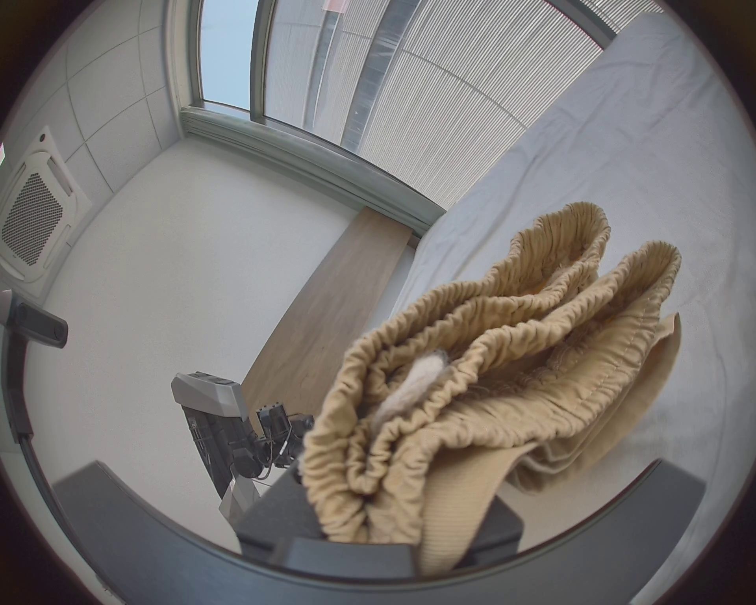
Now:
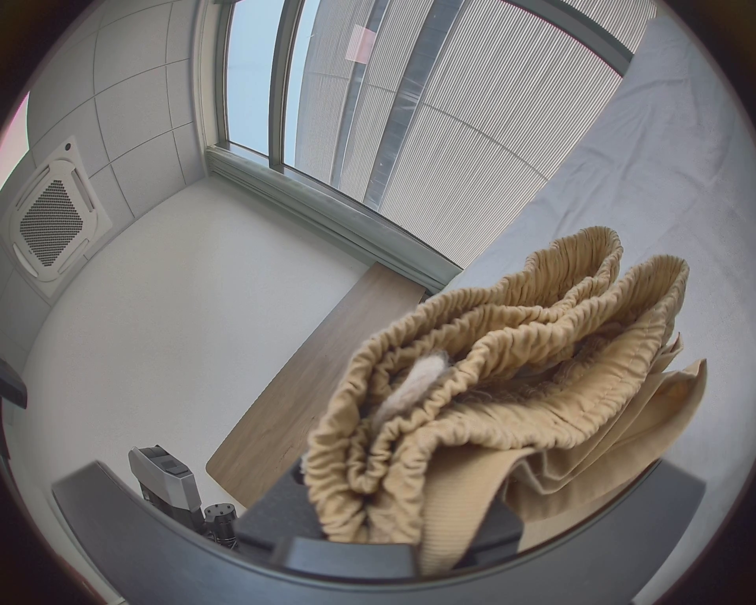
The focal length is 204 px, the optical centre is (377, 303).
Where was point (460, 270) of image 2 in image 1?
[443, 211]
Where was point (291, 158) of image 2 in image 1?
[272, 109]
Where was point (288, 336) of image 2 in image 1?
[289, 279]
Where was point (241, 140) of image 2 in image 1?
[217, 97]
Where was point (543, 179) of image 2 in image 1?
[523, 128]
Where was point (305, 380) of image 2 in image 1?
[311, 315]
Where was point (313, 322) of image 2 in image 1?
[311, 264]
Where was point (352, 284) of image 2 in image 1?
[344, 228]
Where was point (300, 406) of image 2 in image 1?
[309, 338]
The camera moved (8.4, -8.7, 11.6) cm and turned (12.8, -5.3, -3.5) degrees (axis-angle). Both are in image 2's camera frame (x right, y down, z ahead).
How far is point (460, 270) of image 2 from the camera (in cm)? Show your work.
In image 1: (443, 211)
Lens distortion: too large to triangulate
Depth by eye ≈ 113.8 cm
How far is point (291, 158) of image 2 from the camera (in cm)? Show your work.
In image 1: (272, 109)
Lens distortion: too large to triangulate
Depth by eye ≈ 129.2 cm
